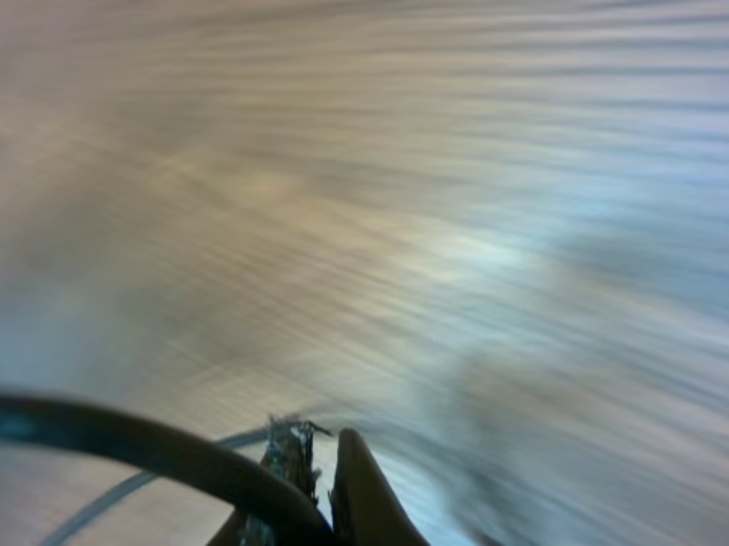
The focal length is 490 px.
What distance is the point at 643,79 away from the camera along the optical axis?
160 mm

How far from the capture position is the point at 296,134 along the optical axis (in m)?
0.209

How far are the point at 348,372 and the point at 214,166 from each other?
0.114 meters

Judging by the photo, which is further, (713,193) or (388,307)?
(388,307)

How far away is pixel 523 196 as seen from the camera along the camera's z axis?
17.3cm

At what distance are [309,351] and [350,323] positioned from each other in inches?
0.86

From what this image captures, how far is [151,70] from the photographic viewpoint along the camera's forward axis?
0.246 metres

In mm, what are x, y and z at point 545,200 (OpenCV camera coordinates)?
(61, -24, 170)

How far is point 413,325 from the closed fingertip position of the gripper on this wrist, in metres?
0.096

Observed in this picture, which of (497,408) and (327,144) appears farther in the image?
(327,144)

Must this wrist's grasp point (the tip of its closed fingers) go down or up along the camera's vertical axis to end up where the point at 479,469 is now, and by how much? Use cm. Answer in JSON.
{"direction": "down", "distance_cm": 3.4}

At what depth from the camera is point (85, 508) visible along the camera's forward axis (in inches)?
9.87

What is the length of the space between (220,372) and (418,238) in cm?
10.8

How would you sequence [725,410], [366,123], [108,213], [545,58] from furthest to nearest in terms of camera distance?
[108,213], [366,123], [545,58], [725,410]

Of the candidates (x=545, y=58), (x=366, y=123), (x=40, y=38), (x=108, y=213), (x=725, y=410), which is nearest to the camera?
(x=725, y=410)

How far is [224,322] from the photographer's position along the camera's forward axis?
0.722ft

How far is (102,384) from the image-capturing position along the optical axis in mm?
250

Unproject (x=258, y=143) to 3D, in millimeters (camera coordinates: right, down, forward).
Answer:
(-47, -58, 217)

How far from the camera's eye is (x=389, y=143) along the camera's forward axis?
0.633 ft

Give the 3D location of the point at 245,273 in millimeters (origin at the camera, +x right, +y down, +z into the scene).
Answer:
(-53, 0, 217)

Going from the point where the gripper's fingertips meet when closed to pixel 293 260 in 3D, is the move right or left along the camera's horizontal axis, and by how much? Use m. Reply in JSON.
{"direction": "left", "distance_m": 0.024}

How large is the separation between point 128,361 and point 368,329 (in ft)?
0.437

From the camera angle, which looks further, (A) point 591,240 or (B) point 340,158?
(B) point 340,158

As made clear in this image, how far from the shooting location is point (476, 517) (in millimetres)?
174

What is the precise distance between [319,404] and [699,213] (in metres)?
0.146

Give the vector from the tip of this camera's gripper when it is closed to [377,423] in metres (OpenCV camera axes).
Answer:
(0.011, 0.023, 0.095)

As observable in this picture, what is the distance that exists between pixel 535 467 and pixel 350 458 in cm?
11.3
